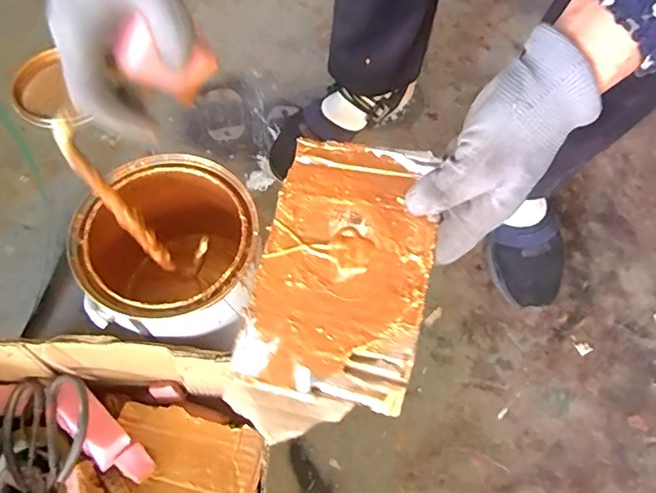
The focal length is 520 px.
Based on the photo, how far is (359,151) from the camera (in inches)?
14.43

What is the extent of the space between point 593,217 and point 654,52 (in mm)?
551

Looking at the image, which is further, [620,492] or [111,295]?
[620,492]

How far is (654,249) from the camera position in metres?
0.738

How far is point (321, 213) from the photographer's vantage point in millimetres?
348

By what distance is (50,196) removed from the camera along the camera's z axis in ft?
2.335

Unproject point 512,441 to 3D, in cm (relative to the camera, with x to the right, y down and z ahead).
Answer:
(21.6, 22.8, 60.6)

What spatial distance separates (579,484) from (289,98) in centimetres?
65.4

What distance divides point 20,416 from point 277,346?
1.255 feet

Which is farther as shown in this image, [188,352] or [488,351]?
[488,351]

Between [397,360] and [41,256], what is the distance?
562 millimetres

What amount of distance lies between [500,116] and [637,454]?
20.61 inches

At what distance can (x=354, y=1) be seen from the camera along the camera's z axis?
59.1 cm

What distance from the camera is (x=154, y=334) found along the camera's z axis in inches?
18.73

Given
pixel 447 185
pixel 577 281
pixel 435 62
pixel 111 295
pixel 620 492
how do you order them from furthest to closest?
pixel 435 62
pixel 577 281
pixel 620 492
pixel 111 295
pixel 447 185

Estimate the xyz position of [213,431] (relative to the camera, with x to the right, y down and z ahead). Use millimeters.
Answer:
(-118, 190, 534)

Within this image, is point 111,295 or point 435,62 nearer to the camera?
point 111,295

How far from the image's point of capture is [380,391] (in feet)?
0.986

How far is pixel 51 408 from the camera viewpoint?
1.687ft

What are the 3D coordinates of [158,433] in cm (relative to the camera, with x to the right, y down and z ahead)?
(-17.5, 19.3, 53.3)

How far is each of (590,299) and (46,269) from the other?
0.720 metres

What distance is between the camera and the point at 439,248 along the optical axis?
12.82 inches

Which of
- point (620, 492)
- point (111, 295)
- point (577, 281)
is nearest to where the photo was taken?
point (111, 295)
